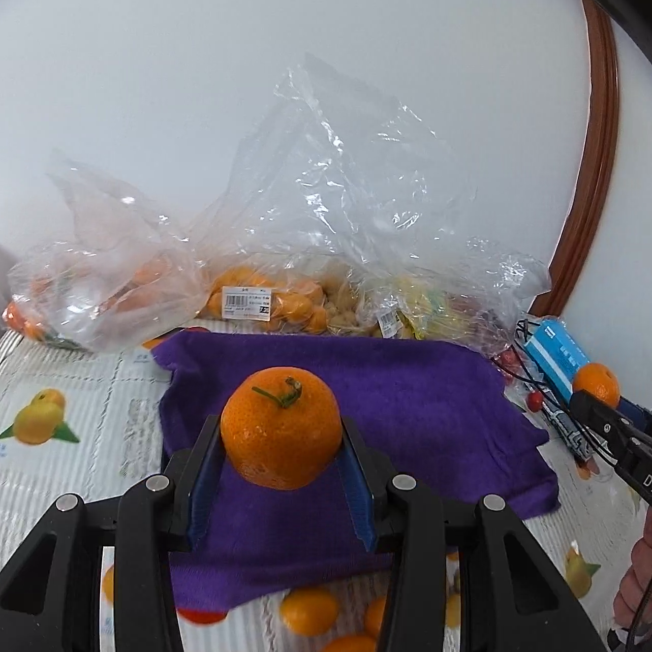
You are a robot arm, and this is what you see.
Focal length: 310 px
Set the gripper width for the larger orange located at [280, 423]: how wide is it?
A. 8.2 centimeters
B. 3.9 centimeters
C. 16.9 centimeters

B

Find the depth of the yellow fruit located at [34, 423].
A. 8.9 centimeters
B. 13.6 centimeters
C. 20.6 centimeters

C

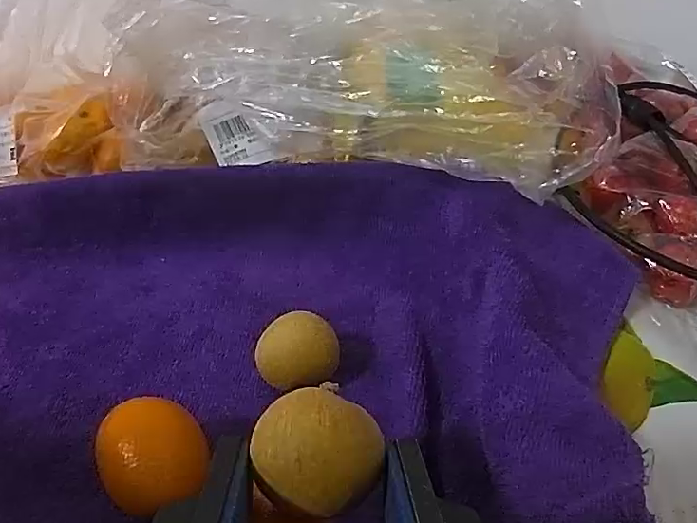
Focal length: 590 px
Set the gripper width for the yellow fruit located at [314, 447]: how wide is it? [cm]

2.6 centimeters

Find the depth of the small orange located at [151, 442].
A. 20.3 centimeters
B. 14.2 centimeters

B

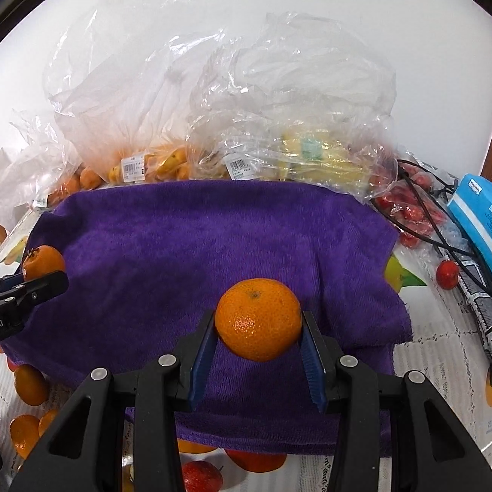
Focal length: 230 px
Find the depth of the purple towel located at [153, 255].
A. 36.9 centimeters
B. 19.9 centimeters

B

